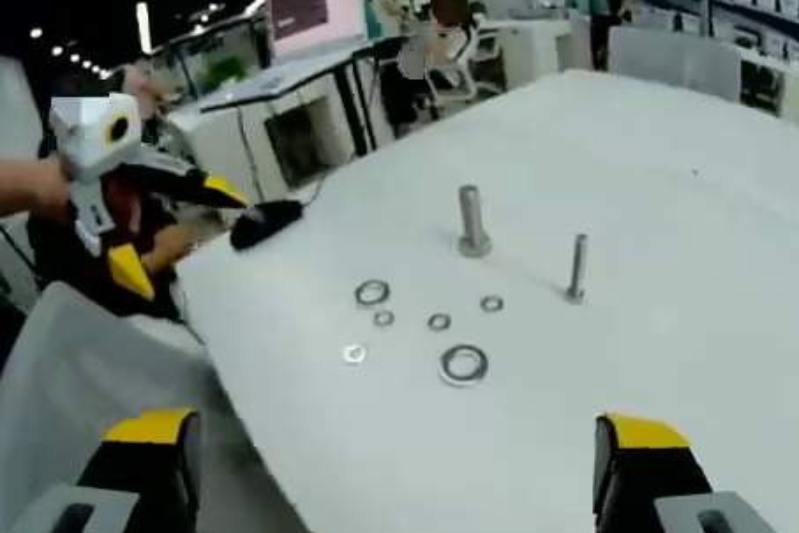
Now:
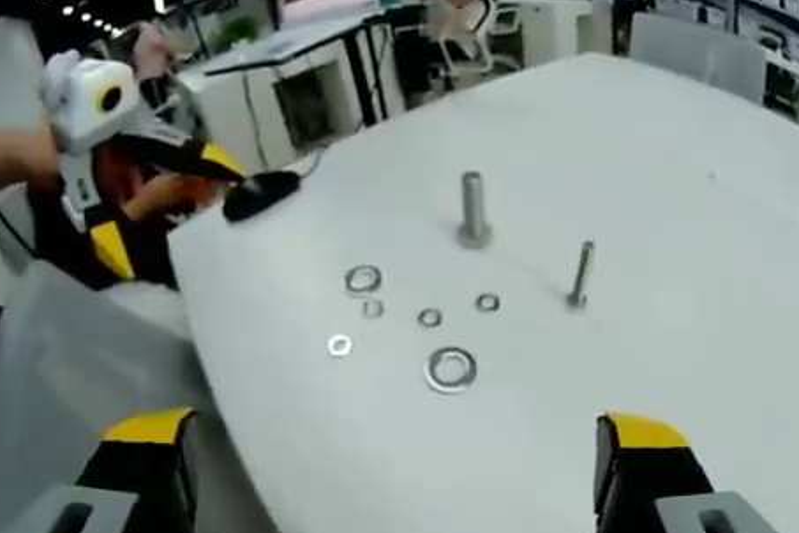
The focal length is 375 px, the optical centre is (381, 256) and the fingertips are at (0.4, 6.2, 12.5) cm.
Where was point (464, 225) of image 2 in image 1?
[464, 235]
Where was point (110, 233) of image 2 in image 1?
[127, 254]
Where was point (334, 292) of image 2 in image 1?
[345, 306]
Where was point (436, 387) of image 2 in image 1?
[450, 381]
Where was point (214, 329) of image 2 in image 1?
[231, 347]
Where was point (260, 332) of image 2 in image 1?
[276, 347]
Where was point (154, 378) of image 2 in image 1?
[174, 394]
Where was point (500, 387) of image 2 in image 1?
[508, 382]
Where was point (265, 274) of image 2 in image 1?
[277, 294]
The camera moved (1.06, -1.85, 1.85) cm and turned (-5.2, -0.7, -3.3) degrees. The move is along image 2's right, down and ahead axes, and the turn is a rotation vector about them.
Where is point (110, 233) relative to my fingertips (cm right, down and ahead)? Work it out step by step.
In image 1: (127, 254)
Lens distortion: significant, but it mostly cancels in the depth
With the camera's turn undone = (127, 254) rotated by (5.2, 0.7, 3.3) degrees = (134, 206)
Parallax in y = 206 − 233 = -27 px
Pixels from centre = 206 − 256 = -50 px
Depth = (focal length × move down − pixels from centre × move ahead) / parallax = (375 × (-1.85) − (-50) × 1.85) / (-27) = (-693.75 − (-92.5)) / (-27) = -601.25 / (-27) = 22.3 cm
Right of the camera ≈ -19.9 cm
Down from the camera ≈ -1.7 cm
From the fingertips = (right, down, depth) − fingertips = (-19.9, -1.7, 22.3) − (0.4, 6.2, 12.5) = (-20.3, -7.9, 9.8) cm
Would closing now pinch that exact spot? no
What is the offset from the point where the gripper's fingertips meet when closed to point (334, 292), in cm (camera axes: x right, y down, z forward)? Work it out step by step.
In image 1: (345, 306)
Lens distortion: small
With the camera's turn undone = (345, 306) rotated by (5.2, 0.7, 3.3) degrees = (348, 270)
Parallax in y = 270 − 292 = -22 px
Pixels from centre = 270 − 256 = 14 px
Depth = (focal length × move down − pixels from centre × move ahead) / parallax = (375 × (-1.85) − 14 × 1.85) / (-22) = (-693.75 − 25.9) / (-22) = -719.65 / (-22) = 32.7 cm
Right of the camera = (x − centre x) × depth / focal length = (334 − 381) × 32.7 / 375 = -4.1 cm
Down from the camera = (y − centre y) × depth / focal length = (292 − 256) × 32.7 / 375 = 3.1 cm
From the fingertips = (right, down, depth) − fingertips = (-4.1, 3.1, 32.7) − (0.4, 6.2, 12.5) = (-4.5, -3.1, 20.2) cm
Would closing now pinch that exact spot? no
